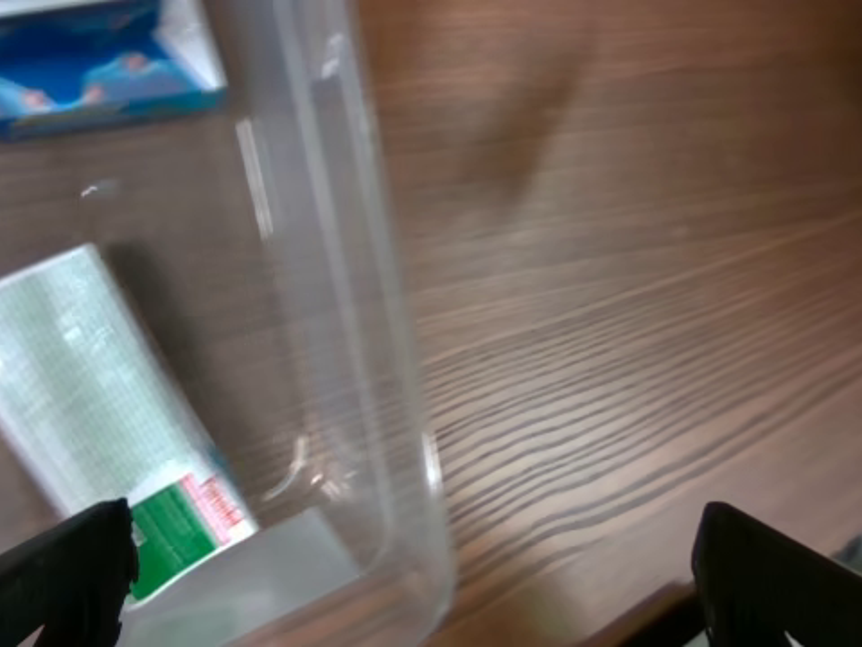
If I want the jaws centered on the blue box near x=78, y=65 vertically in the wrist view, how far up or down do I go? Tell me briefly.
The blue box near x=78, y=65 is 2.6 inches up.
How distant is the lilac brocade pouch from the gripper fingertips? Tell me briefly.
I can't spot any lilac brocade pouch.
